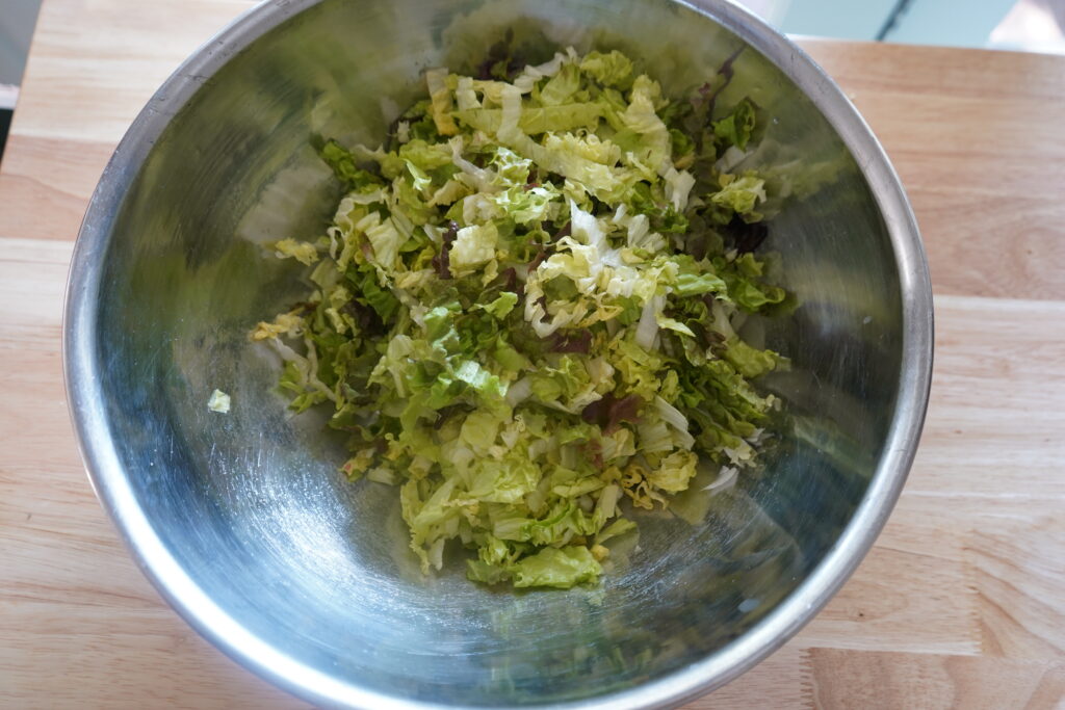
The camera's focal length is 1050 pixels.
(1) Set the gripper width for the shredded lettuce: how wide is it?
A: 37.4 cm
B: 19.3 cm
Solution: B
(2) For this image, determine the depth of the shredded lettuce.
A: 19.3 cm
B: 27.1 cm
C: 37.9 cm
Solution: C
